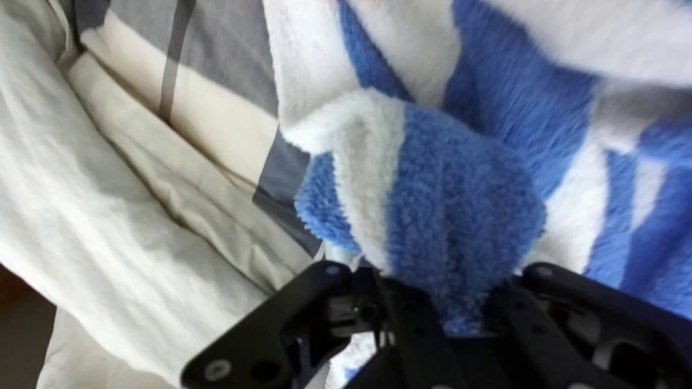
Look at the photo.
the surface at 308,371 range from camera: 10.4 centimeters
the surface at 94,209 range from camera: 25.1 centimeters
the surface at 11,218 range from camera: 25.8 centimeters
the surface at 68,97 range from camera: 25.3 centimeters
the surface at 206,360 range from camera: 8.7 centimeters
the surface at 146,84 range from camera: 26.6 centimeters
